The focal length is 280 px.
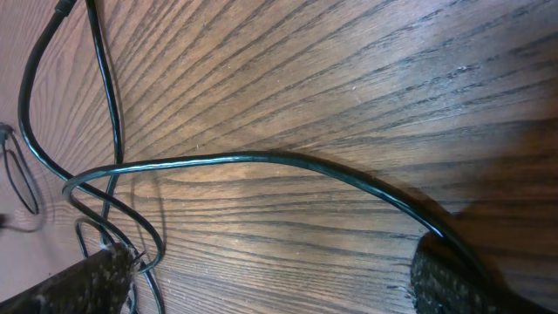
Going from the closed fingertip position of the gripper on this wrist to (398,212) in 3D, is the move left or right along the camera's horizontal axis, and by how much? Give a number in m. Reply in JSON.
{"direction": "right", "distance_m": 0.042}

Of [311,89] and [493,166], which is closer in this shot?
[493,166]

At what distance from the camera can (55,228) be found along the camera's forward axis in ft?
1.434

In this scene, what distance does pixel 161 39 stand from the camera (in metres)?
0.147

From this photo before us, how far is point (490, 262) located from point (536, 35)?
63 millimetres

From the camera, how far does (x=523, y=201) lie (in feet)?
0.246

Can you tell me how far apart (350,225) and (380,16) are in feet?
0.241

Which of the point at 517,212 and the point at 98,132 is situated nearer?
the point at 517,212

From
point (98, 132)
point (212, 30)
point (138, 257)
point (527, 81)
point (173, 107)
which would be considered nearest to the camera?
point (527, 81)

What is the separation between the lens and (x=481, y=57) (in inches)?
2.83

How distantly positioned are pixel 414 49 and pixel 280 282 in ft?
0.397

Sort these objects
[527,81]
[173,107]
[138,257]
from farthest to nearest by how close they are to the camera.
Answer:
[138,257], [173,107], [527,81]

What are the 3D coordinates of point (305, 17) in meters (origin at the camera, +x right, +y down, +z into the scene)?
(0.010, -0.047, 0.097)

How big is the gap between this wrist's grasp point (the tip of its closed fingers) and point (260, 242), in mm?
52

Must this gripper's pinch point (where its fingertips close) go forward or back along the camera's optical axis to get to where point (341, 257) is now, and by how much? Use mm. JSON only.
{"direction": "forward", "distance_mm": 22}

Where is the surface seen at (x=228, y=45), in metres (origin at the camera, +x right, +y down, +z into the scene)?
(-0.020, -0.047, 0.121)

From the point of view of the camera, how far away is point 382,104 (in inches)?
3.54

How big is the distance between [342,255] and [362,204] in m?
0.027

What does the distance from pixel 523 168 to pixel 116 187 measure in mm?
262

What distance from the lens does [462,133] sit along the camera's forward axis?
7.9cm

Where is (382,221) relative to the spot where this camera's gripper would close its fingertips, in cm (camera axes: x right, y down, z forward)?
(3.8, -1.1, 0.6)

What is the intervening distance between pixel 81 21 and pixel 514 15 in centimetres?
23.8

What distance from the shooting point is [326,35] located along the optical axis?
0.094 m

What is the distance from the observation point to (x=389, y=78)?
0.087 metres

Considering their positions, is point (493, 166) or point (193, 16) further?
point (193, 16)

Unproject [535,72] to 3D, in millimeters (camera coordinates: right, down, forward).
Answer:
(62, -20, 67)

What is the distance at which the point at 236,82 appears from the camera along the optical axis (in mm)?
124
